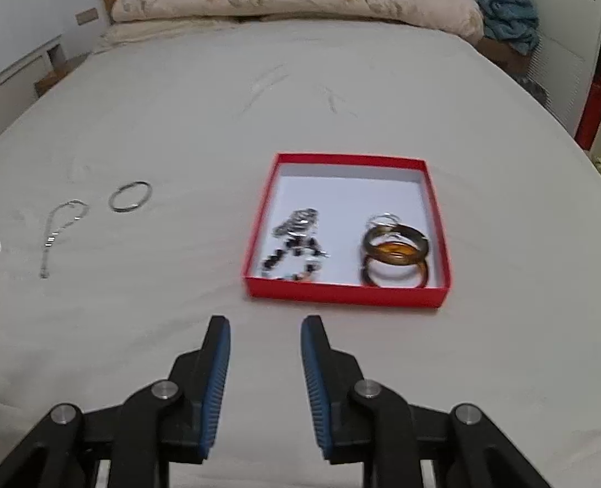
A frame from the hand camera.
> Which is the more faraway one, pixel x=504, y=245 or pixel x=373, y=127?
pixel x=373, y=127
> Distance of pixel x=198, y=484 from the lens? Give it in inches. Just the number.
8.7
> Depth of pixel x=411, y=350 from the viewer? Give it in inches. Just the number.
11.9
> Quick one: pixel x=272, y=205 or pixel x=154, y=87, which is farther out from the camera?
pixel x=154, y=87
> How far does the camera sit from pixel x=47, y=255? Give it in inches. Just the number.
15.8
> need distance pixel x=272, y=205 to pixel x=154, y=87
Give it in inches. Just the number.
24.7
